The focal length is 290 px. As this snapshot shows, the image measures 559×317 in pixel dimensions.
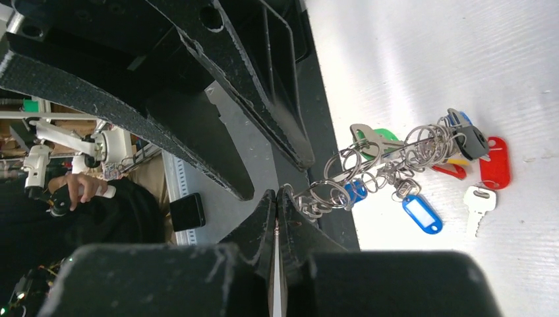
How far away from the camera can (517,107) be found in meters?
0.25

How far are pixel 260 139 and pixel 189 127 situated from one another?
34.1 cm

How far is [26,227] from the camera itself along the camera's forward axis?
30.95 inches

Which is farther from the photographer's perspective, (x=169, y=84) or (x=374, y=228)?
(x=374, y=228)

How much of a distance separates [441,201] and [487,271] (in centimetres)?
7.7

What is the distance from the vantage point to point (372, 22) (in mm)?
338

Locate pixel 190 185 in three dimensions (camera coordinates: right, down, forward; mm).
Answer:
(-223, 62, 705)

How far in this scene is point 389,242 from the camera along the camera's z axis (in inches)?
13.67

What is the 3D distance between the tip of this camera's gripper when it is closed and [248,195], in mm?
31

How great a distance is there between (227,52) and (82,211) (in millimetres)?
1001

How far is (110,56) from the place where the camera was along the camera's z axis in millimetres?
133

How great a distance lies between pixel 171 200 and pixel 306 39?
58.2cm

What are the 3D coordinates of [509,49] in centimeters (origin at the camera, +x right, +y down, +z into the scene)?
(20.4, -9.9, 25.0)

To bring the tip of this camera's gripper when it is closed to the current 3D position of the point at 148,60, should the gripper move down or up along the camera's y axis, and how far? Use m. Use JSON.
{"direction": "up", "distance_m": 0.067}

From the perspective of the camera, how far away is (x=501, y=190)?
263mm

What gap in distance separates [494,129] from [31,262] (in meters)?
1.04

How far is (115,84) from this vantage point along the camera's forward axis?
0.13 meters

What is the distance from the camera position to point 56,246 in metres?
0.80

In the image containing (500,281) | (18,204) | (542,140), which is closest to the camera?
(542,140)

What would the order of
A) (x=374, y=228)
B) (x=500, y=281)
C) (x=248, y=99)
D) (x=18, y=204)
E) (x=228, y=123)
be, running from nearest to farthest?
(x=248, y=99), (x=500, y=281), (x=374, y=228), (x=228, y=123), (x=18, y=204)

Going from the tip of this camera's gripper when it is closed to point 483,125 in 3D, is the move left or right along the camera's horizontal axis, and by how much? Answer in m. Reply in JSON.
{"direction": "right", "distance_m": 0.195}

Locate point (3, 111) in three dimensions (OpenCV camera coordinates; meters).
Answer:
(-2.052, -0.368, 2.096)

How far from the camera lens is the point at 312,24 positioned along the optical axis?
0.40 meters

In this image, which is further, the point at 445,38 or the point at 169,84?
the point at 445,38

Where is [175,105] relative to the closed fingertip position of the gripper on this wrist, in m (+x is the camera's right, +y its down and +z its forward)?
(-0.058, -0.049, 0.011)

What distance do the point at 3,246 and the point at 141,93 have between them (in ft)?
3.02

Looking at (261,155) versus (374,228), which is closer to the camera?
(374,228)
